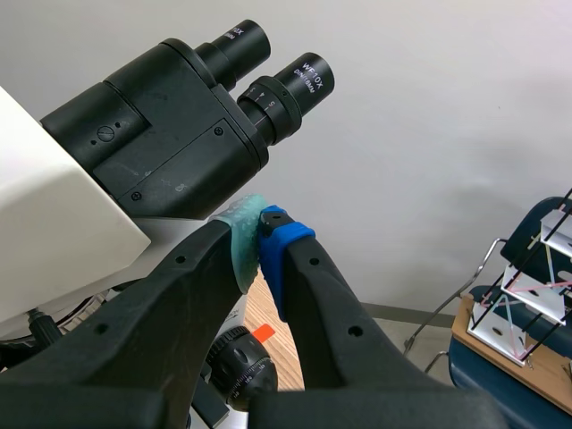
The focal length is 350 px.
Between the twin eyepiece at (239, 41) and pixel (155, 236), the one more in the foreground is pixel (155, 236).
As for pixel (451, 256) and pixel (502, 311), the farther away is pixel (451, 256).
Of pixel (528, 394) and pixel (444, 309), the one sitting further away is pixel (444, 309).
Pixel (507, 273) appears at a camera distance of 1002 mm.
Relative to the camera, pixel (546, 222) sits at a depth of 884 mm.
The Euclidean distance from the twin eyepiece at (239, 41) to pixel (528, 394) measures 1111 mm.
